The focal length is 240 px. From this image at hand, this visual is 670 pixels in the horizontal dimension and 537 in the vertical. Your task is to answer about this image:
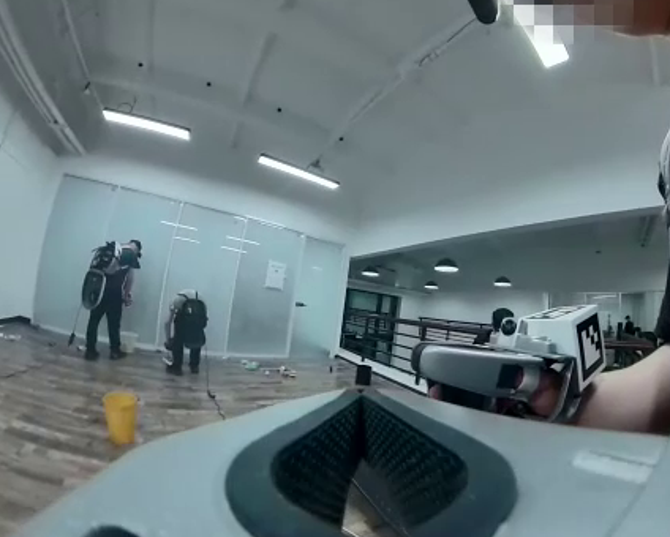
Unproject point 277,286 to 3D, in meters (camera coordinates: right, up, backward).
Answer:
(-1.053, -0.328, -4.297)

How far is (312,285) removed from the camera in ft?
15.16

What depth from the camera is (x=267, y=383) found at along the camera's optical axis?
114.42 inches

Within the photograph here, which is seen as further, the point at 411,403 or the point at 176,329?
the point at 176,329

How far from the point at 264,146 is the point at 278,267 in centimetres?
219.7

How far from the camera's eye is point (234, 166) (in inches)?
157.82

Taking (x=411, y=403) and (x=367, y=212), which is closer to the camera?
(x=411, y=403)

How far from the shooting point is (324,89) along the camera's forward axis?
2769 mm

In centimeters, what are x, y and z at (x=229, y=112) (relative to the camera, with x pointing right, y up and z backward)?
(-156.8, 226.8, -302.8)

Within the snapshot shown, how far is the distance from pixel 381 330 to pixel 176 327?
335.0 centimetres

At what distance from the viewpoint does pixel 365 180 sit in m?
4.58

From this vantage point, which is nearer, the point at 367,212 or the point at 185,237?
the point at 185,237

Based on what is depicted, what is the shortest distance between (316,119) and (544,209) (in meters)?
3.31

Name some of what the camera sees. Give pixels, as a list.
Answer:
- glass wall (237, 286)

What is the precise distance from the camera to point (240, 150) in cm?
406.6

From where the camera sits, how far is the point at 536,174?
2029mm

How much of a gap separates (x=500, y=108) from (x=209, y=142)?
460.2 centimetres

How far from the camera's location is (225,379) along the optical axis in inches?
107.89
